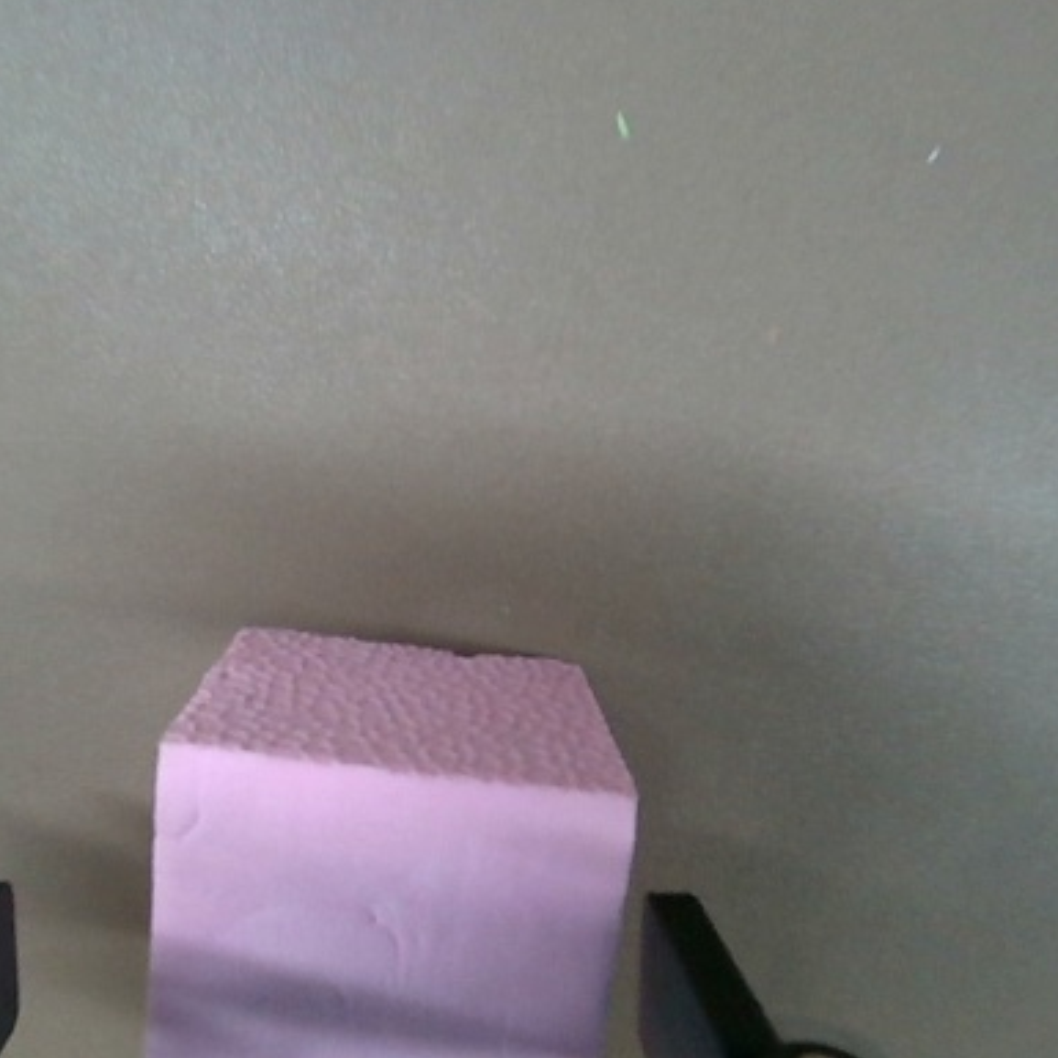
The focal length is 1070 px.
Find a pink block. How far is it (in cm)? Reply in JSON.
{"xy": [391, 943], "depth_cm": 13.5}
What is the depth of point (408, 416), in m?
0.18
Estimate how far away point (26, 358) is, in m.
0.18
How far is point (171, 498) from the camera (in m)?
0.19
